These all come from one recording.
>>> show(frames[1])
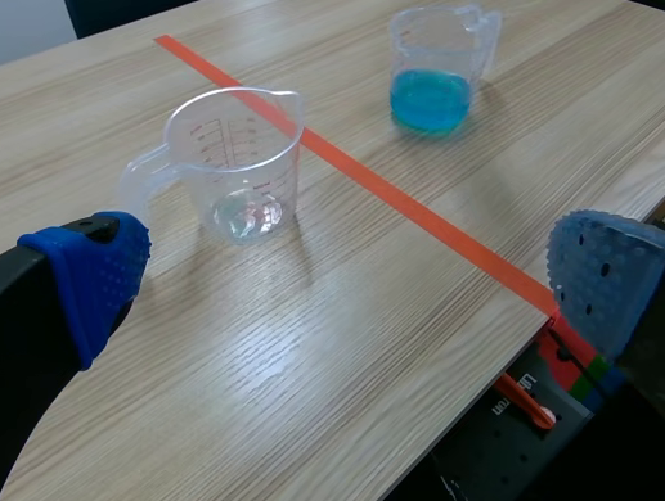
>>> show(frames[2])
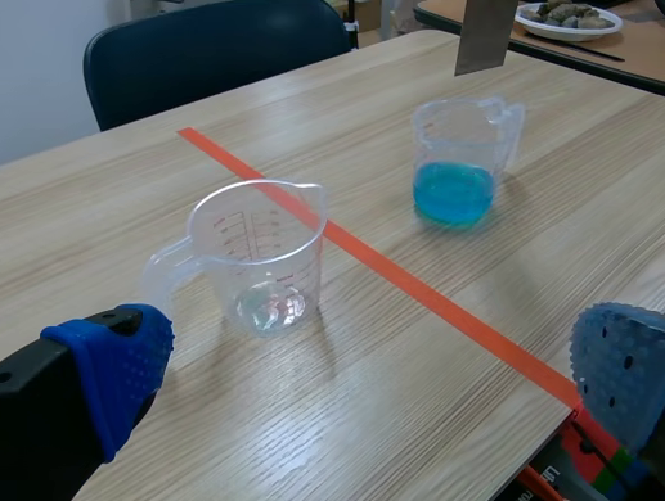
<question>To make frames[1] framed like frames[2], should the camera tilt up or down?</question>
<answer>Up.</answer>
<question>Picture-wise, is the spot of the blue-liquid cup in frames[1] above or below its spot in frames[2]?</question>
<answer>Above.</answer>
